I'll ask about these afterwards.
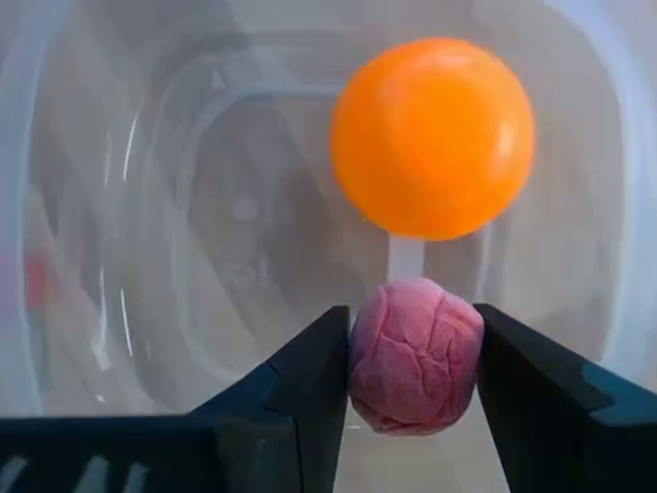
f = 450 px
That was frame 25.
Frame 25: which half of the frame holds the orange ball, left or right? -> right
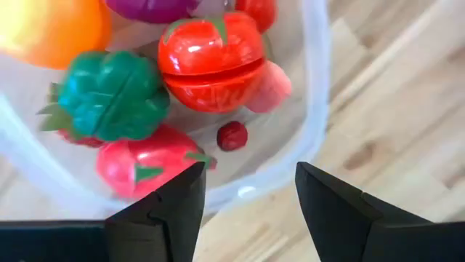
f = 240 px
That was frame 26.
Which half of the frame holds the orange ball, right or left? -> left
